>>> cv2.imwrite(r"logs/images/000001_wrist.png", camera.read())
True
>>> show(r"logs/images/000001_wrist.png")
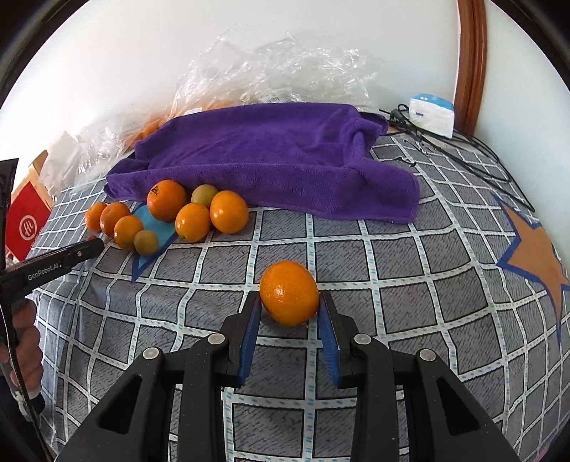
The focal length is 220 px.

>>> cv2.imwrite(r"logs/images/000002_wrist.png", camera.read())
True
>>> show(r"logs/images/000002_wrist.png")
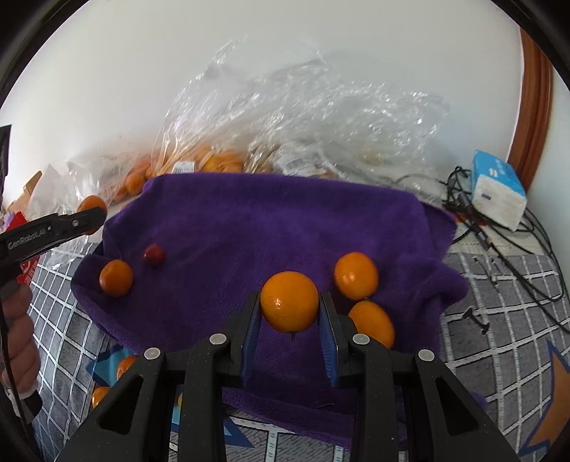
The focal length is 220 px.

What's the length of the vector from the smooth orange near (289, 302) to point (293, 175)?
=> 6.3 in
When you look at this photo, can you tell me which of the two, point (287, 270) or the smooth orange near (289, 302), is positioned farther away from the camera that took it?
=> point (287, 270)
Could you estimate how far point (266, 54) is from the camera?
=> 9.4 in
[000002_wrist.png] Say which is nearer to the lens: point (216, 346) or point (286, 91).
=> point (216, 346)
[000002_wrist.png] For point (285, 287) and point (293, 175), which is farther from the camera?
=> point (293, 175)
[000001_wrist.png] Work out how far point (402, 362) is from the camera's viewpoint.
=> 2.4 in
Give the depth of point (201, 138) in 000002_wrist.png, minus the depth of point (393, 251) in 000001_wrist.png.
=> 5.8 in
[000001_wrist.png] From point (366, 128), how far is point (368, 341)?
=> 8.5 in
